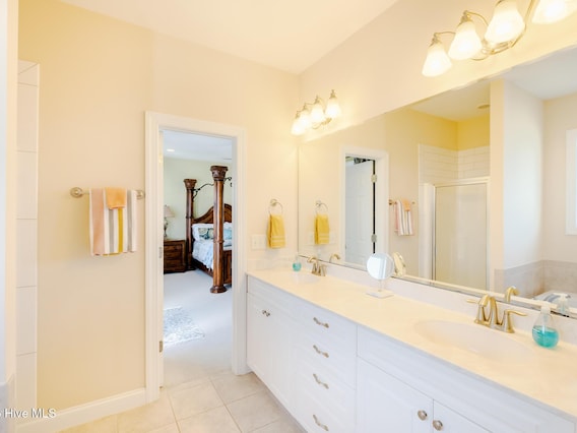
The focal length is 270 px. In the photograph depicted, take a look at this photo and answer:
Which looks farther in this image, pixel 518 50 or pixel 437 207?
pixel 437 207

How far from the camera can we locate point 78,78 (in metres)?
1.77

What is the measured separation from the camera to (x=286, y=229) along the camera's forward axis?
2.54 m

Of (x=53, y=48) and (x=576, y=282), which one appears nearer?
(x=576, y=282)

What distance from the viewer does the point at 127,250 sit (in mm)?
1831

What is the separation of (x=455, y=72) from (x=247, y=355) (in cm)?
243

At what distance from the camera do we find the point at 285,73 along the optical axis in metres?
2.56

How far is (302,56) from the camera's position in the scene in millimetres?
2332

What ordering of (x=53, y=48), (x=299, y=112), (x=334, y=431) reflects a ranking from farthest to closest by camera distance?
(x=299, y=112) → (x=53, y=48) → (x=334, y=431)

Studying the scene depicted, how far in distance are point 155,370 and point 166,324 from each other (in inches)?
57.5

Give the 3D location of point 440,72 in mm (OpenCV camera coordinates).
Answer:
(776, -735, 1397)

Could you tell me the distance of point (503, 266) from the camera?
123 cm

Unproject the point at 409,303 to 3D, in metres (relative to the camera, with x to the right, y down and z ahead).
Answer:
(0.66, 0.47, 1.49)

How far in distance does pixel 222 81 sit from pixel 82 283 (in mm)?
1806

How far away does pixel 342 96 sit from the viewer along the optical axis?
7.08 ft

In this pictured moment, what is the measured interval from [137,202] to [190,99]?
2.92ft

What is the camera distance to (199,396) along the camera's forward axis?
203 centimetres

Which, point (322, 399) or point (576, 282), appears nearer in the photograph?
point (576, 282)

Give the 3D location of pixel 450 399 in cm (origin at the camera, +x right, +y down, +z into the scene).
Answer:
(53, 59, 89)

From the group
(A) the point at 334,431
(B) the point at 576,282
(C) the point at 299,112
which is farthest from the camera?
(C) the point at 299,112

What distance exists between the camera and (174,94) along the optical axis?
81.3 inches

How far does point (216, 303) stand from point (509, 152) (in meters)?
3.95

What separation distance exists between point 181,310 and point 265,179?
8.18 ft
